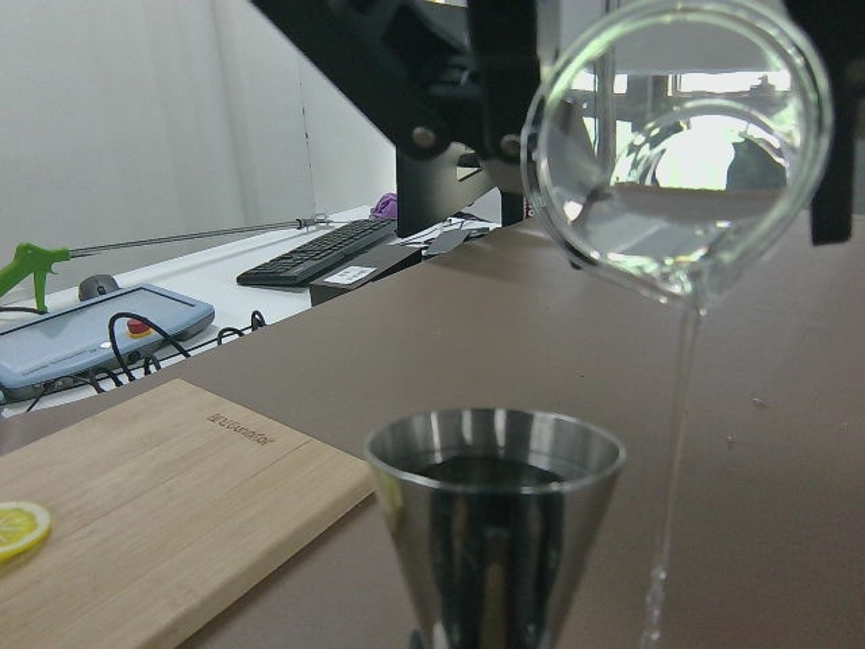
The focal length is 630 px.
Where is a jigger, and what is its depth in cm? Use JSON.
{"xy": [493, 496], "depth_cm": 9.5}
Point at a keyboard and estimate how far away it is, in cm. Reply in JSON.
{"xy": [314, 257], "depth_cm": 121.0}
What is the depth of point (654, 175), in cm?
11.0
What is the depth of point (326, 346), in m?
0.649
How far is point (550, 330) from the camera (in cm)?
66.7
